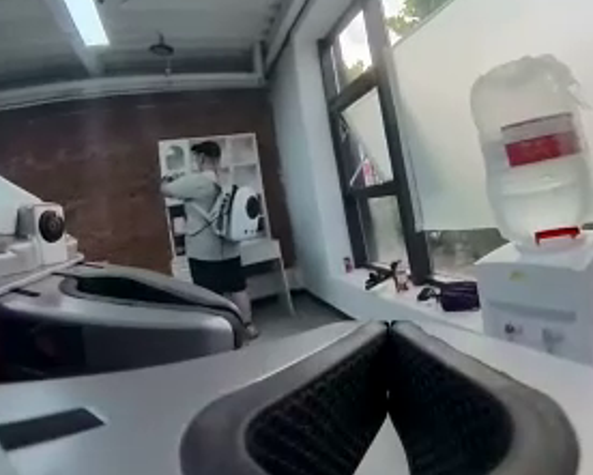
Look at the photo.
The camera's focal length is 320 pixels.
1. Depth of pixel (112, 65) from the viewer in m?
approximately 3.18 m
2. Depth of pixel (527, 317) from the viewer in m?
approximately 0.66 m
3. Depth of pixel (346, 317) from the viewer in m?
approximately 2.78 m
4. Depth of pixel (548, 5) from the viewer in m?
approximately 0.81 m
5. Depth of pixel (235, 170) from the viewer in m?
approximately 3.44 m
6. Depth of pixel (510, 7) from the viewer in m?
approximately 0.98 m
